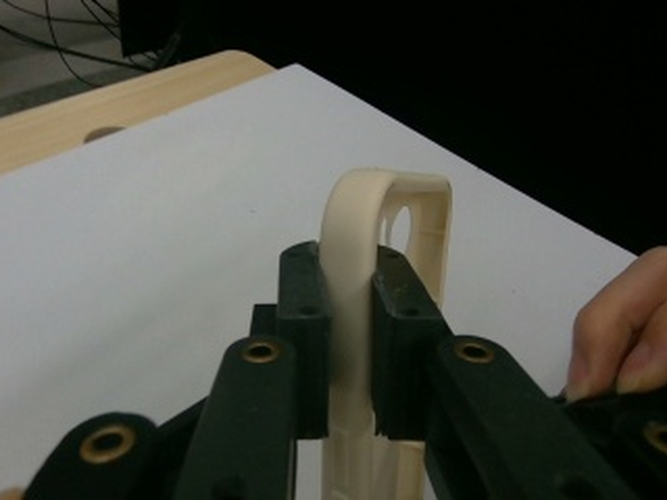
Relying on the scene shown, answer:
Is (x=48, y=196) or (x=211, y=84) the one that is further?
(x=211, y=84)

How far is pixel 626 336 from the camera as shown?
6.30 inches

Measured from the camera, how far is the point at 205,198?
1.160ft

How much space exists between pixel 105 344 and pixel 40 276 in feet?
0.221

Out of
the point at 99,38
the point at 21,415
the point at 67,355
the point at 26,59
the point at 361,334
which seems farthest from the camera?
the point at 99,38

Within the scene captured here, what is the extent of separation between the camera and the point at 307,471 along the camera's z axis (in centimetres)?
23.4

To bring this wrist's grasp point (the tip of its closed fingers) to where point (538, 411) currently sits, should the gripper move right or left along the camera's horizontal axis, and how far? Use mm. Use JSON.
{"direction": "right", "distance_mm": 24}

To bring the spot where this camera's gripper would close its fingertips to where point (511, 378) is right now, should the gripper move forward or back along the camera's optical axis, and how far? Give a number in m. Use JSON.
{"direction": "back", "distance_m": 0.049}

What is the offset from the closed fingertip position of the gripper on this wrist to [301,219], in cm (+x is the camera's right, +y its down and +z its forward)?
(-2.8, -3.2, 25.0)

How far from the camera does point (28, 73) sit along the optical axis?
1.497m

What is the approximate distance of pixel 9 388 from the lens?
0.735 ft

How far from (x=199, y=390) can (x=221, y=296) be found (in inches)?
2.62

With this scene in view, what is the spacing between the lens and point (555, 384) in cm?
31.6

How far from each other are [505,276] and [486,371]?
1.083 feet

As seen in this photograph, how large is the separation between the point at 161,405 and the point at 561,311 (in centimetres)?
30.1

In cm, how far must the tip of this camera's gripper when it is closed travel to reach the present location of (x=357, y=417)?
3.4

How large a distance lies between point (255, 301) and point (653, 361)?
8.56 inches

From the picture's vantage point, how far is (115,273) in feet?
0.943

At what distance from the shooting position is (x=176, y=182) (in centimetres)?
35.7

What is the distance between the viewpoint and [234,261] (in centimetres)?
31.9

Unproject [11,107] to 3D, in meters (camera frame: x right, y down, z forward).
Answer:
(-1.029, -0.457, 1.366)

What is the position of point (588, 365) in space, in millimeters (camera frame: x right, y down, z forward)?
(84, 38, 155)

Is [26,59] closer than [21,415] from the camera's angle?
No

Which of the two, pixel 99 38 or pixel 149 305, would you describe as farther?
pixel 99 38

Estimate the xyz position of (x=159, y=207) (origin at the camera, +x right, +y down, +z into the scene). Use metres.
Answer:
(-0.133, -0.033, 0.336)

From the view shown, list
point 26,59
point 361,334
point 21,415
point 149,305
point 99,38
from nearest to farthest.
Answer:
1. point 361,334
2. point 21,415
3. point 149,305
4. point 26,59
5. point 99,38

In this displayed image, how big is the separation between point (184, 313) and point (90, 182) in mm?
142
